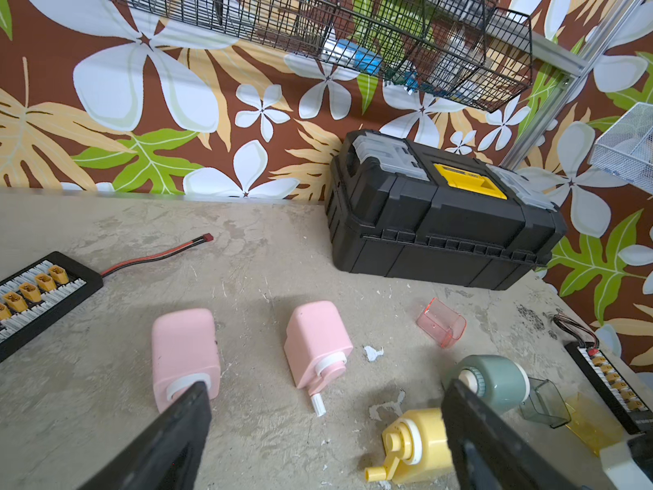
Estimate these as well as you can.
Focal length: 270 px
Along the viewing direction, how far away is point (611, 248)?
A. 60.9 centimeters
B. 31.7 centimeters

A.

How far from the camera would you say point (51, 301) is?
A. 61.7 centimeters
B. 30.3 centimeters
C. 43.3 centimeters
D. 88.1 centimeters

B.

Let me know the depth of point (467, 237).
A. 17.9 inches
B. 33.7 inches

A.

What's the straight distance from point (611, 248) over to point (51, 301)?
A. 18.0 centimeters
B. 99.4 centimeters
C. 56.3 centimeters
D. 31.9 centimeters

B.

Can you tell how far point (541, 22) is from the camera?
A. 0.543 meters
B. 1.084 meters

A.

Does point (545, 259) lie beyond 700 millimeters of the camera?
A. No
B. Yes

A.

